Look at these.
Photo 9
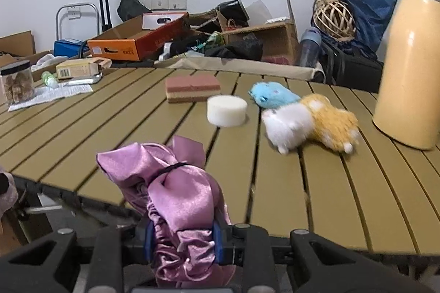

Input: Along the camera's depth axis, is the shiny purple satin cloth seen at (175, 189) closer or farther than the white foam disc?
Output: closer
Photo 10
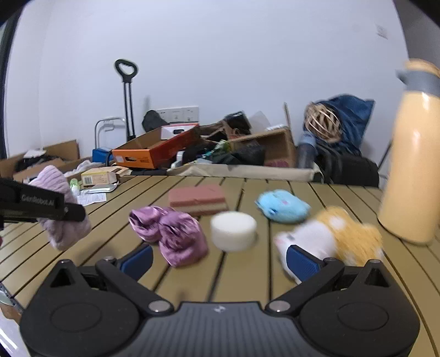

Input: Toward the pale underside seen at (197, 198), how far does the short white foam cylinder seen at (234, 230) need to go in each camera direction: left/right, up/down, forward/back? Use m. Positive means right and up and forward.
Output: [-0.058, +0.040, +0.094]
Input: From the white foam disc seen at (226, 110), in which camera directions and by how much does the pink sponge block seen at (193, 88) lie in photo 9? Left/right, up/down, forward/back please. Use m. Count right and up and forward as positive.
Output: [-0.047, +0.053, +0.091]
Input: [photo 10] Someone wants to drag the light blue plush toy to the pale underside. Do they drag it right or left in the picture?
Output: left
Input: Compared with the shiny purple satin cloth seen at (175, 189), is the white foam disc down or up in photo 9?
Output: up
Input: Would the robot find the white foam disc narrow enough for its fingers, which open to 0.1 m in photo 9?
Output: yes
